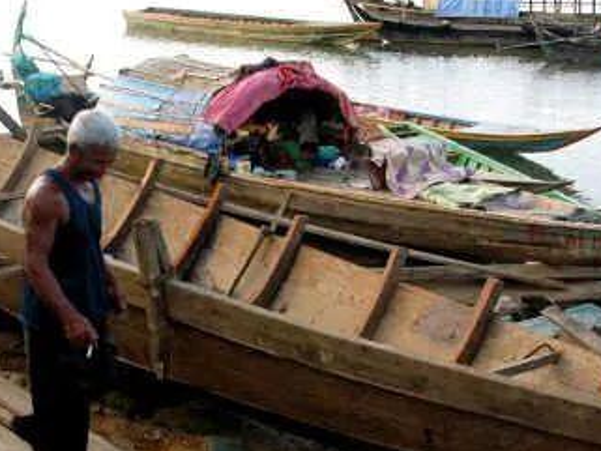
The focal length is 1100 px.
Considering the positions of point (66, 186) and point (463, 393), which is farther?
point (463, 393)

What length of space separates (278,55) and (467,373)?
26.5 metres

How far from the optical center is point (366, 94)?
982 inches

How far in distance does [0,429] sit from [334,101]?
23.4 feet

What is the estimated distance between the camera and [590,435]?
4.67 meters

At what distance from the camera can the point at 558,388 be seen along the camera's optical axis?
16.1 ft

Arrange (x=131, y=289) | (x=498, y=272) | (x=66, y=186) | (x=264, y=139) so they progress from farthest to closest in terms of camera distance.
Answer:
(x=264, y=139), (x=498, y=272), (x=131, y=289), (x=66, y=186)

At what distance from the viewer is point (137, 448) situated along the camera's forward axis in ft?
19.7

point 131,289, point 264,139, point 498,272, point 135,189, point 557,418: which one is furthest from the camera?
point 264,139

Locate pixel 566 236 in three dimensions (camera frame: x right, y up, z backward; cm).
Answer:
(227, -10, -966)

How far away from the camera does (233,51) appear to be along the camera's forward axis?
3084cm

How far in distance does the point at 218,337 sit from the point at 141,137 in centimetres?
656

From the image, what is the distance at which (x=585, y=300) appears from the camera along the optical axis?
963 cm

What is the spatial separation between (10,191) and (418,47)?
986 inches

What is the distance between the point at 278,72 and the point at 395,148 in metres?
1.43

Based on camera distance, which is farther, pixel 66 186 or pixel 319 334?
pixel 319 334

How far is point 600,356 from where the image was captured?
214 inches

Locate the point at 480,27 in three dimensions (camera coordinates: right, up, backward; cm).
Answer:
(492, 546, -3091)

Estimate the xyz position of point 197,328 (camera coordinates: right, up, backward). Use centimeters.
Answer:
(-53, -54, -567)

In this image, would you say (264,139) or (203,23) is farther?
(203,23)

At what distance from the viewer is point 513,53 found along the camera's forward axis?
3134 cm

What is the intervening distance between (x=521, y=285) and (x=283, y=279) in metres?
3.91

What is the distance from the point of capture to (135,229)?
5.52m
